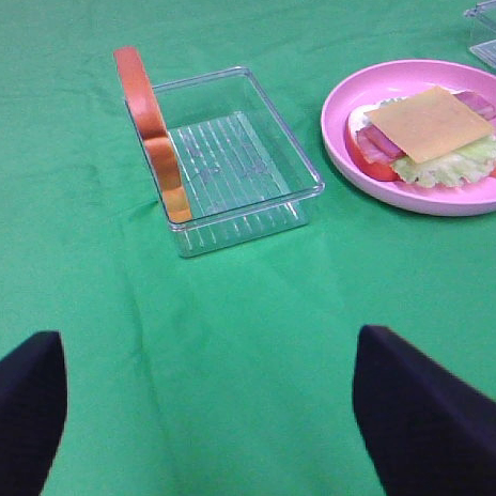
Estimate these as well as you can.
Where is the cheese @ (429, 124) left-right relative to the gripper fingers, and how far in cm? Reply in plain English. -> The lateral shift required before the jaws line up with the cheese @ (429, 124) is 21.0 centimetres right.
Tell me how much farther the gripper must advance to line up with the cheese @ (429, 124). Answer in cm. Reply in plain English. -> Along the tool axis, the cheese @ (429, 124) sits beyond the tool tip by 38.7 centimetres.
